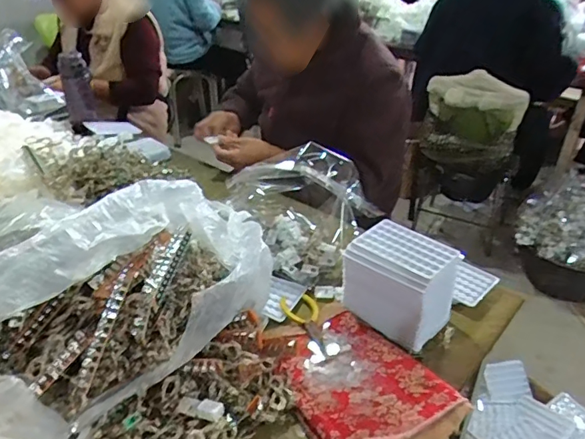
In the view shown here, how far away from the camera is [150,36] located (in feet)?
5.173

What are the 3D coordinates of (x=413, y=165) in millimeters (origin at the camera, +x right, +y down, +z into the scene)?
(506, -224, 2021)

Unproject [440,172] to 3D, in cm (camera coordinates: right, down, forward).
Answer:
(59.1, -18.8, 193.5)

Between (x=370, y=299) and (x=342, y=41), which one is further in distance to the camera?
(x=342, y=41)

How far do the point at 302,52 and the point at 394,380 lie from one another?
70.1cm

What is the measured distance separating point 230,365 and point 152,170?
0.574 m

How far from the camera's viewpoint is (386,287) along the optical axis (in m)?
0.624

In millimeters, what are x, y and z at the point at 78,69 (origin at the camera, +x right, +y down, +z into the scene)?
(-545, -384, 1233)

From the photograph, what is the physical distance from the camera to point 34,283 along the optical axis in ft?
1.510

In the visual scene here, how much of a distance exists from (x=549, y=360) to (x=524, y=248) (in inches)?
16.88

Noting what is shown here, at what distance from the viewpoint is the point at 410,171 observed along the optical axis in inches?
81.53

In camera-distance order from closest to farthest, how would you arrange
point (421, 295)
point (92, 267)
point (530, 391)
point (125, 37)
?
point (92, 267), point (421, 295), point (530, 391), point (125, 37)

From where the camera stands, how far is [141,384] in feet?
1.641

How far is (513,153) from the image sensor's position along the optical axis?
1.674m

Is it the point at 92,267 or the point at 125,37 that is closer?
the point at 92,267

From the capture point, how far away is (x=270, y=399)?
0.555 m

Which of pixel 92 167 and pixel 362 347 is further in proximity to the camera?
pixel 92 167

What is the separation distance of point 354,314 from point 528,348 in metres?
1.073

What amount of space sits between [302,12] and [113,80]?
915 mm

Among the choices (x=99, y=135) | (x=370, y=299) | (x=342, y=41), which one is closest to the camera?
(x=370, y=299)

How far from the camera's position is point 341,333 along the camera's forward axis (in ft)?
2.100

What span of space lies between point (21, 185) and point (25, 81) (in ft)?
1.392

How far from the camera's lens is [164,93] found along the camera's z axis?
1738mm
